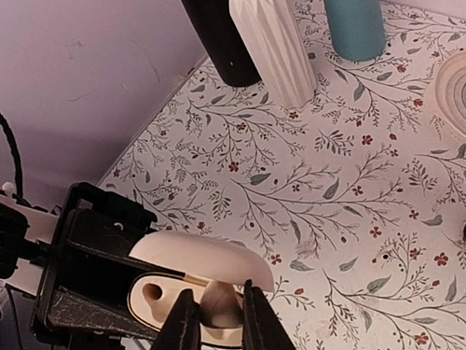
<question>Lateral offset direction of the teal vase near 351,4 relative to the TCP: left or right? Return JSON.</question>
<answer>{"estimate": "right"}</answer>
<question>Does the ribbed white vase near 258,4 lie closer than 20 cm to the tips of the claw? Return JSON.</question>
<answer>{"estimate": false}</answer>
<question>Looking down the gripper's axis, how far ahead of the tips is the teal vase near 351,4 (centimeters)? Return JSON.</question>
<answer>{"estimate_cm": 38.8}</answer>
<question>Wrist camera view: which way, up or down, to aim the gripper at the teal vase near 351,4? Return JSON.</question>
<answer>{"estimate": "up"}</answer>
